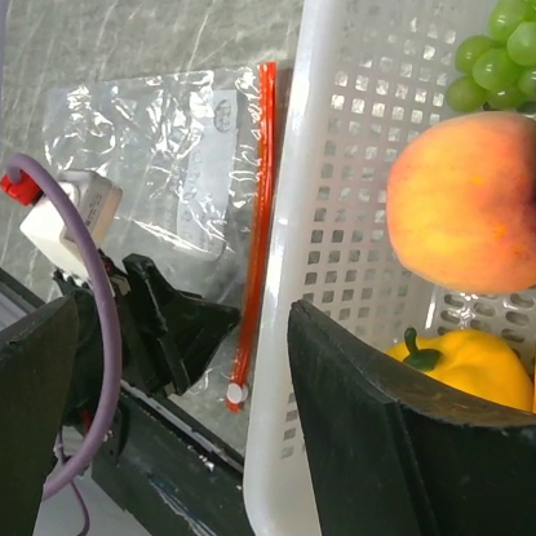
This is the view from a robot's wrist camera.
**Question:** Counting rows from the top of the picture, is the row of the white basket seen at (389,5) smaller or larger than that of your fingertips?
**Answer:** smaller

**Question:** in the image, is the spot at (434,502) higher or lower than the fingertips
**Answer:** lower

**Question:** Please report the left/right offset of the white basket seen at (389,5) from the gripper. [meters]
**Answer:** right by 0.092 meters

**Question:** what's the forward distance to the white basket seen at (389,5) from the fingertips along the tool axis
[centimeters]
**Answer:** 15.1 centimeters

